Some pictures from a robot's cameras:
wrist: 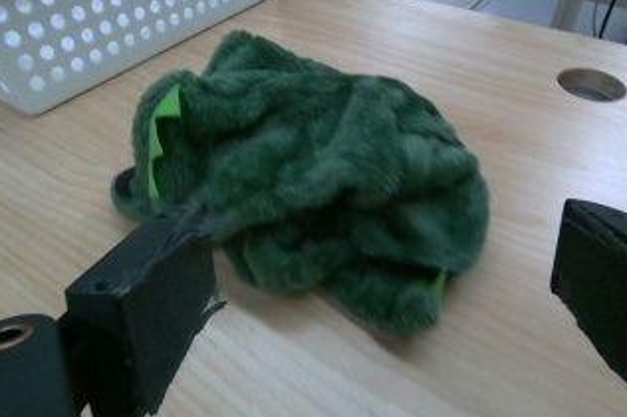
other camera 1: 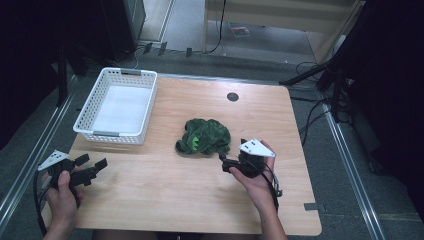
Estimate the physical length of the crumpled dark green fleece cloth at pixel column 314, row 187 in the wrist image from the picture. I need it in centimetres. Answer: around 16.6 cm
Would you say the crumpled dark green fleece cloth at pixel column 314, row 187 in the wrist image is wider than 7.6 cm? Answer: yes
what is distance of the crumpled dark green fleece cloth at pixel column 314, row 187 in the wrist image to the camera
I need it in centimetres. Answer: around 18.2 cm
